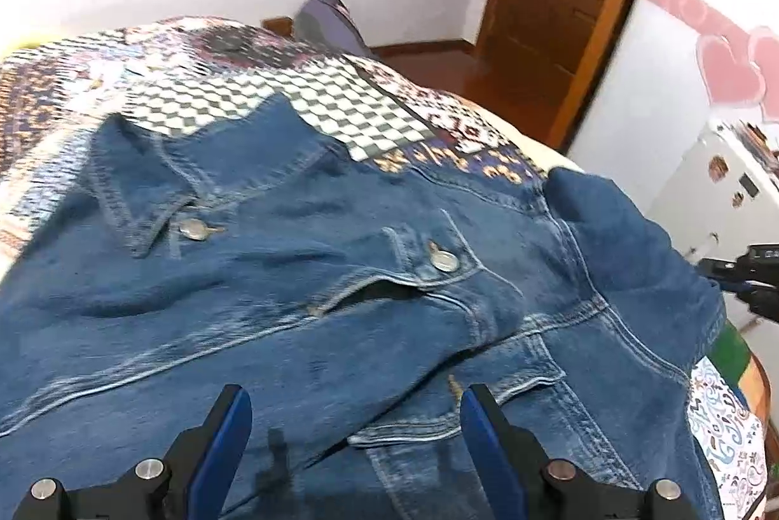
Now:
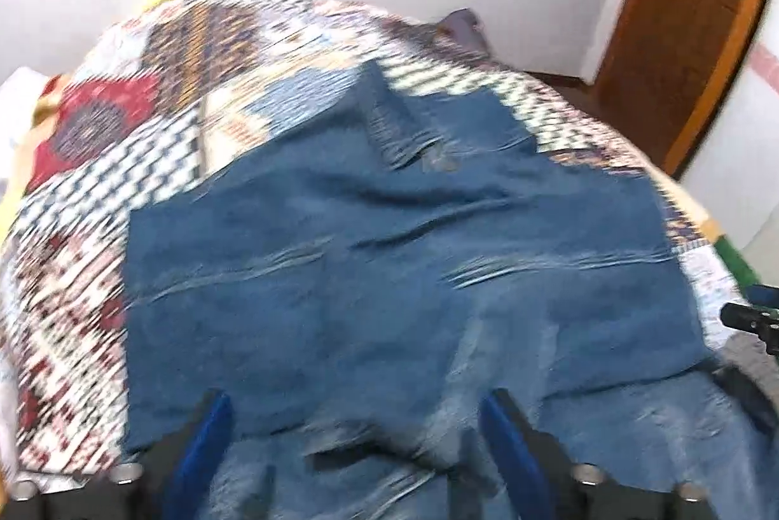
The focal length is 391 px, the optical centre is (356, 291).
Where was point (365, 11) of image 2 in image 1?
[181, 26]
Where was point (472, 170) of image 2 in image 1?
[237, 227]
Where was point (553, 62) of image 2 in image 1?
[429, 29]
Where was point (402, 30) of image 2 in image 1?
[214, 40]
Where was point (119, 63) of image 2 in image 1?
out of view
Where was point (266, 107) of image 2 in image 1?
[29, 203]
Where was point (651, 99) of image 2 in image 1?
[539, 48]
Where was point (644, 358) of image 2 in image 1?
hidden
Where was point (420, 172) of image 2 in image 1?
[164, 254]
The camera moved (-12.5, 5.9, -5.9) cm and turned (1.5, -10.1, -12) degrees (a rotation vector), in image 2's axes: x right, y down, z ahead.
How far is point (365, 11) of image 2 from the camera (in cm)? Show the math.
Match in image 1: (181, 26)
Lens distortion: too large to triangulate
Estimated depth ~ 62.9 cm
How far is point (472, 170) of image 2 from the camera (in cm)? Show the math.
Match in image 1: (237, 227)
Lens distortion: too large to triangulate
Estimated depth ~ 31.8 cm
